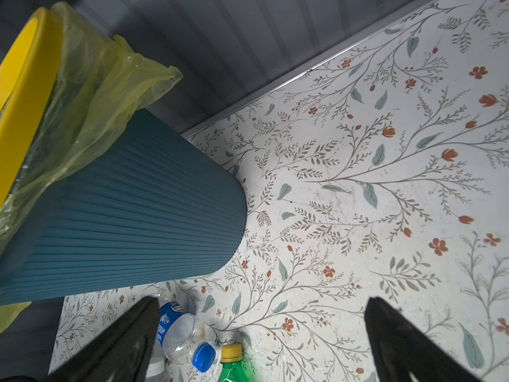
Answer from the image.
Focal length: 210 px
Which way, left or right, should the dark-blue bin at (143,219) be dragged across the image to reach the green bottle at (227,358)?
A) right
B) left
A)
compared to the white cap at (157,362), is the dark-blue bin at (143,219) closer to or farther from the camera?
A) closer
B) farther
A)
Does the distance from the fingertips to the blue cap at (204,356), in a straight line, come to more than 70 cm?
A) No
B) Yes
A)
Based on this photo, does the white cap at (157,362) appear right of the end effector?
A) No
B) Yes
A)
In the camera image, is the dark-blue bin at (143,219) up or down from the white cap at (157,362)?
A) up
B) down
A)
